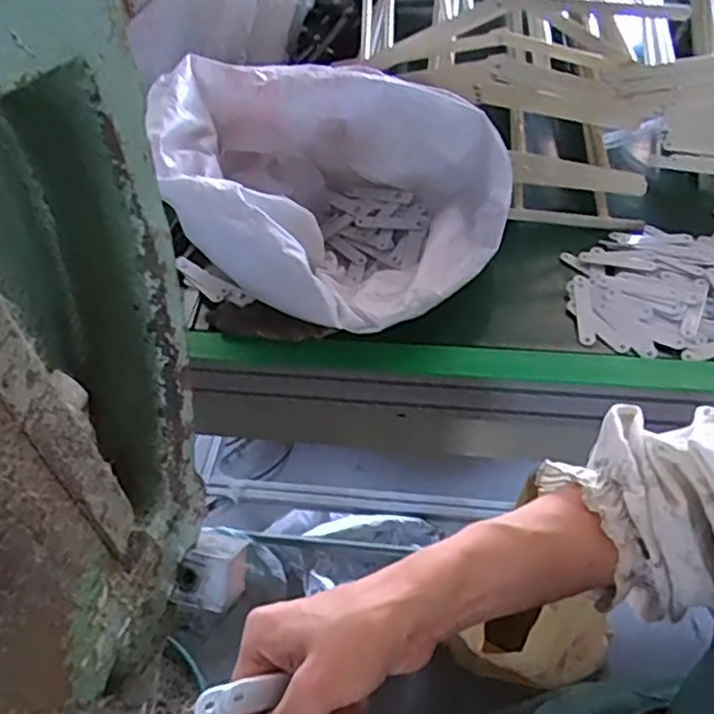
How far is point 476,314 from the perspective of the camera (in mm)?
884

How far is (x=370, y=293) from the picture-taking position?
71.1cm

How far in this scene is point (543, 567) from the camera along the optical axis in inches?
13.63

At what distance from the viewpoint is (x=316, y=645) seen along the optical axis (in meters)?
0.311

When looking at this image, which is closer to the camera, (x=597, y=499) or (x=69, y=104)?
(x=69, y=104)

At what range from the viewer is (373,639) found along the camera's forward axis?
0.311m

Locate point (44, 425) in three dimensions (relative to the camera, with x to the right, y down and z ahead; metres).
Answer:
(-0.066, 0.014, 0.140)

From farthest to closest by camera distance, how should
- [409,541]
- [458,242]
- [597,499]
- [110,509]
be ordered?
[409,541] → [458,242] → [597,499] → [110,509]

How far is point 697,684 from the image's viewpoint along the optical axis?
11.06 inches

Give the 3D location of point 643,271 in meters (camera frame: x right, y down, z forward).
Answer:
(0.344, -0.103, 0.804)

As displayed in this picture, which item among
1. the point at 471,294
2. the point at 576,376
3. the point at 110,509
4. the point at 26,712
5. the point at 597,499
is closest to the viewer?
the point at 26,712

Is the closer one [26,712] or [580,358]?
[26,712]

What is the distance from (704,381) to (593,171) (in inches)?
12.62

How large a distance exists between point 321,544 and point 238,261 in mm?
836

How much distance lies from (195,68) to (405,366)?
0.396 m

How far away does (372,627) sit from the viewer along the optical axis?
0.312 metres

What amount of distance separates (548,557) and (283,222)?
42.1 cm

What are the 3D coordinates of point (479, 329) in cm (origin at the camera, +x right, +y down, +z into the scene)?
(16.0, -3.6, 87.3)

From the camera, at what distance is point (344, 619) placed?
31.4 cm

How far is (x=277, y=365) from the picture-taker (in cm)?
75.7

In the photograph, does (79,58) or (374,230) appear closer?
(79,58)

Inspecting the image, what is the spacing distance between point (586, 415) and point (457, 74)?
0.481 m

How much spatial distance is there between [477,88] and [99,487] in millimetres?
869
